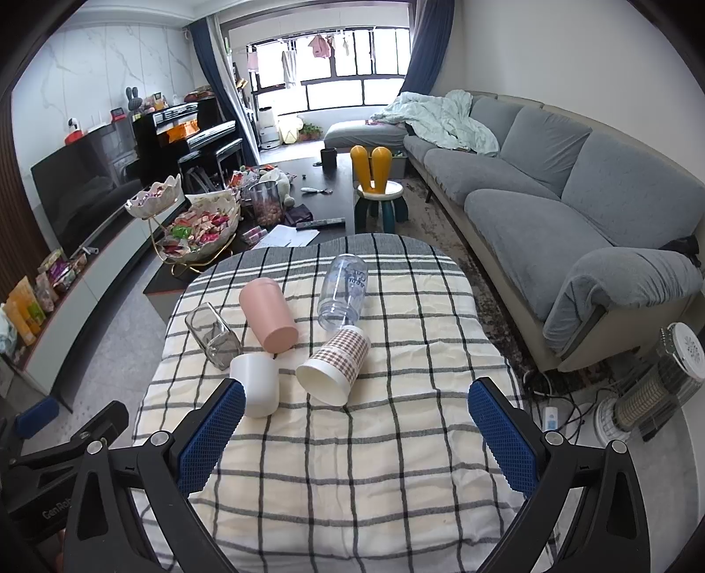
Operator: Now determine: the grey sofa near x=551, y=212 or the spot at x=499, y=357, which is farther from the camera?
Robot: the grey sofa near x=551, y=212
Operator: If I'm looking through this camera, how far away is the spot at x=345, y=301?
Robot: 40 centimeters
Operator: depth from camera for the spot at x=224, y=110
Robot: 244 centimeters
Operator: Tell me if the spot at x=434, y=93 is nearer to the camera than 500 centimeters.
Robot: yes
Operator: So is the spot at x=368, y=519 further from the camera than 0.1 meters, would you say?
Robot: yes
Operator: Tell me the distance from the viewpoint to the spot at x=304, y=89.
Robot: 342 centimeters
